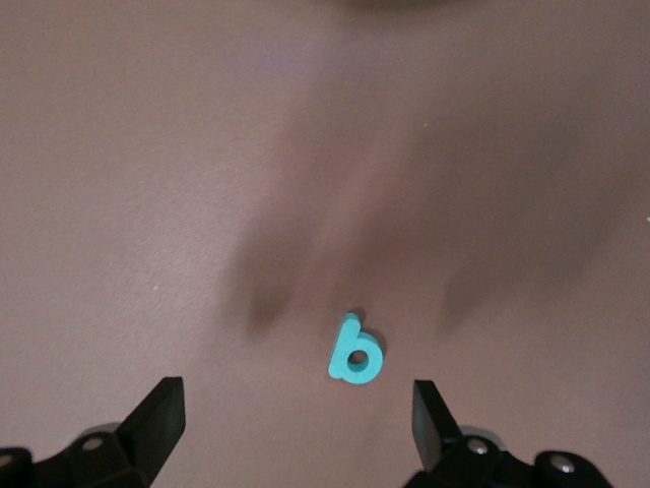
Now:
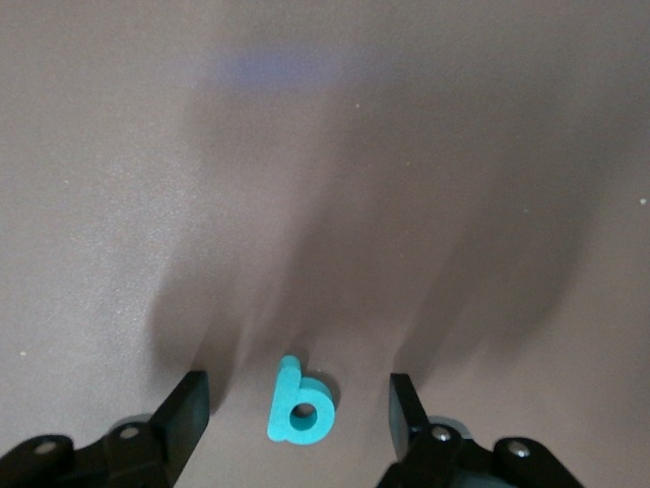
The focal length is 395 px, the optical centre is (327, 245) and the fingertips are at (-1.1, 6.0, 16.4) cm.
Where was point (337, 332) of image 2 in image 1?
[390, 298]
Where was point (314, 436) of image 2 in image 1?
[364, 377]
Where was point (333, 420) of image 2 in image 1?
[381, 366]
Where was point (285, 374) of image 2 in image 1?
[347, 326]
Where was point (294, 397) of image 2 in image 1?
[353, 345]
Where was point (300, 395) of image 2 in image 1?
[357, 344]
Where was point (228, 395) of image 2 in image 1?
[299, 340]
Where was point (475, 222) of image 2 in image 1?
[507, 223]
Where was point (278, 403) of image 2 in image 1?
[340, 348]
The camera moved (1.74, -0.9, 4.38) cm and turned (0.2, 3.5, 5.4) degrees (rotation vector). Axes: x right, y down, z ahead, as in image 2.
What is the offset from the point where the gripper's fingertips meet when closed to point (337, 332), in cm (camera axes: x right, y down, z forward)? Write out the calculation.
Match in image 1: (390, 298)
Lens distortion: small
Corrected for the turn = (390, 298) rotated by (-0.2, -3.5, -5.4) degrees = (370, 294)
Shift in y = 294 - 332 = -38 px
Pixels from centre = 294 - 245 = 49 px
Depth = (focal length × move down - pixels from centre × move ahead) / shift = (395 × (-0.9) - 49 × 4.38) / (-38) = (-355.5 - 214.62) / (-38) = -570.12 / (-38) = 15.0 cm
Right of the camera = (x - centre x) × depth / focal length = (337 - 327) × 15.0 / 395 = 0.4 cm
Down from the camera = (y - centre y) × depth / focal length = (332 - 245) × 15.0 / 395 = 3.3 cm
Offset = (right, down, depth) - fingertips = (0.4, 3.3, 15.0) - (-1.1, 6.0, 16.4) = (1.5, -2.7, -1.4) cm
If I closed now, would that point be between the fingertips? no
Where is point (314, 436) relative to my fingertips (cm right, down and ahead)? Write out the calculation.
Match in image 1: (364, 377)
Lens distortion: small
Corrected for the turn = (364, 377) rotated by (-0.2, -3.5, -5.4) degrees = (352, 375)
Shift in y = 375 - 436 = -61 px
Pixels from centre = 375 - 245 = 130 px
Depth = (focal length × move down - pixels from centre × move ahead) / shift = (395 × (-0.9) - 130 × 4.38) / (-61) = (-355.5 - 569.4) / (-61) = -924.9 / (-61) = 15.2 cm
Right of the camera = (x - centre x) × depth / focal length = (314 - 327) × 15.2 / 395 = -0.5 cm
Down from the camera = (y - centre y) × depth / focal length = (436 - 245) × 15.2 / 395 = 7.3 cm
Offset = (right, down, depth) - fingertips = (-0.5, 7.3, 15.2) - (-1.1, 6.0, 16.4) = (0.6, 1.3, -1.2) cm
If I closed now, would that point be between the fingertips? maybe
